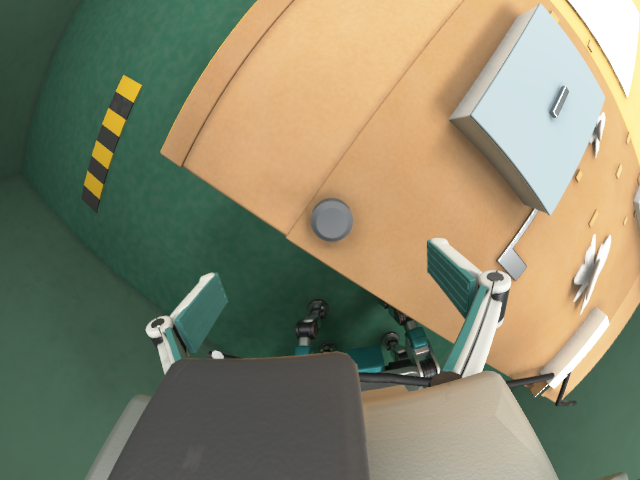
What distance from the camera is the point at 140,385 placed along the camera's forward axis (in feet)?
2.643

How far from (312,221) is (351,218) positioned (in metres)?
0.040

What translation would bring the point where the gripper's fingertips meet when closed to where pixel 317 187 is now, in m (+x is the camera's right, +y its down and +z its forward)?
(-0.004, -0.080, 0.107)

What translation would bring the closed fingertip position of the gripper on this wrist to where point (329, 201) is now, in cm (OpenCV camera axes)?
(0.8, -6.1, 8.9)

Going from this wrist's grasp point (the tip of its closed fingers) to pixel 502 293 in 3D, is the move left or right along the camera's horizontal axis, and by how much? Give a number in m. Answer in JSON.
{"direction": "right", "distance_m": 0.082}

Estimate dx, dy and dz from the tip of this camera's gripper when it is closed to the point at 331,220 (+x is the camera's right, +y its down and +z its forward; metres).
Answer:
(0.010, -0.042, 0.089)

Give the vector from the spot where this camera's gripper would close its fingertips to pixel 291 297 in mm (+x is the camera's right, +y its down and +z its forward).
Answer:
(-131, 240, 985)

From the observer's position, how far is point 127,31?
726 mm

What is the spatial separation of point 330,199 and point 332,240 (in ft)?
0.141

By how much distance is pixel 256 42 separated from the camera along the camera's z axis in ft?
0.726

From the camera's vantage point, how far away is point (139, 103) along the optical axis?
866 mm

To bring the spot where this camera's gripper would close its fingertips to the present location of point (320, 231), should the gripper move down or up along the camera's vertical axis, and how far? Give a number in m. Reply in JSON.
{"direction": "up", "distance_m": 0.031}

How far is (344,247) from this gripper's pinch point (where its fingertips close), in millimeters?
128

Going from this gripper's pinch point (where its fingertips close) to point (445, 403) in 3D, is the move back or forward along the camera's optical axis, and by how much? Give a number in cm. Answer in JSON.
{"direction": "back", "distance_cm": 13.2}

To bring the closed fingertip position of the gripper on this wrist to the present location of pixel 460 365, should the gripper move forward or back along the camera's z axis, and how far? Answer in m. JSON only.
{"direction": "back", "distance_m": 0.106}

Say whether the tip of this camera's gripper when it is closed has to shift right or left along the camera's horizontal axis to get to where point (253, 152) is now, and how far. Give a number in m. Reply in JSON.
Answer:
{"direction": "left", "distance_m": 0.074}

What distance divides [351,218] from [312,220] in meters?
0.040

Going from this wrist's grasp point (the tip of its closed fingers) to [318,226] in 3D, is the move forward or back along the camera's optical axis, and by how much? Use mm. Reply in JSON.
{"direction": "forward", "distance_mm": 92}

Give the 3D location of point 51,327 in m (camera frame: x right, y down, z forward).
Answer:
(-1.182, 0.385, 0.649)

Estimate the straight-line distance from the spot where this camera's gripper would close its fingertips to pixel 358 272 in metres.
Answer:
0.143
